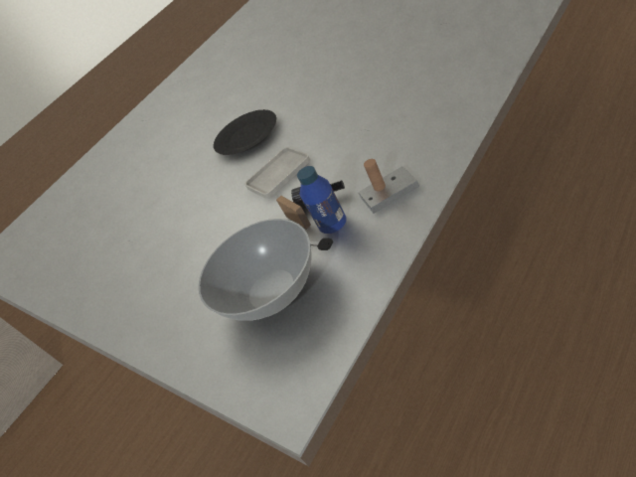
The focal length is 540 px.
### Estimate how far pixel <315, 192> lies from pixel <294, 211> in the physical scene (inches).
3

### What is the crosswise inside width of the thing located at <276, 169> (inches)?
3

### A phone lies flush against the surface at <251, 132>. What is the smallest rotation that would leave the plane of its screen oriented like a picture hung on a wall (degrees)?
90

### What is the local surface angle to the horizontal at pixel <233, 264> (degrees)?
56

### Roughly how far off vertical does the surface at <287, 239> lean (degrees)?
32

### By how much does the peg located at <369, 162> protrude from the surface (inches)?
2

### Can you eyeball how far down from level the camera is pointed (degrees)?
40

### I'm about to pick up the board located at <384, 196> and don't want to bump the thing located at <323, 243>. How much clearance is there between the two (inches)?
3

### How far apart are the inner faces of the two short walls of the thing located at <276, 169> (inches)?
5

